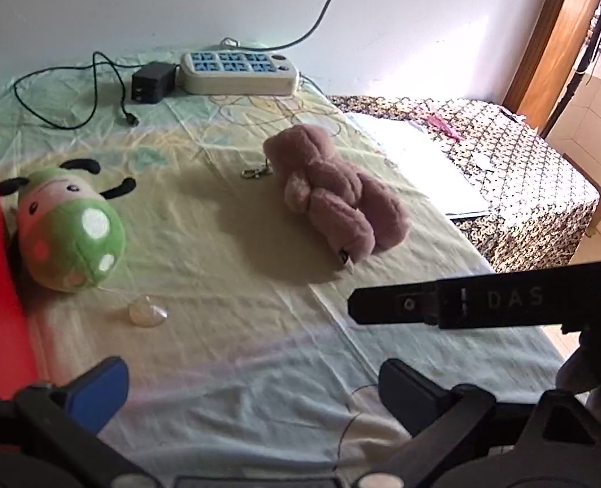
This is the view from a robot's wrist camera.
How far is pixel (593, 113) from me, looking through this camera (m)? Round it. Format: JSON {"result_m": 2.06}
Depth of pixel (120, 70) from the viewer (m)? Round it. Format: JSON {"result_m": 0.57}
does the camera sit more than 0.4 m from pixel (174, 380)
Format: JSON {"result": false}
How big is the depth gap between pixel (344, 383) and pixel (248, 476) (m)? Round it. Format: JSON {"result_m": 0.06}
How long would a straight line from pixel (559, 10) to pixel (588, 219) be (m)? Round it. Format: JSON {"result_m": 0.66}
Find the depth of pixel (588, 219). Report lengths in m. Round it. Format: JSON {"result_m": 1.01}
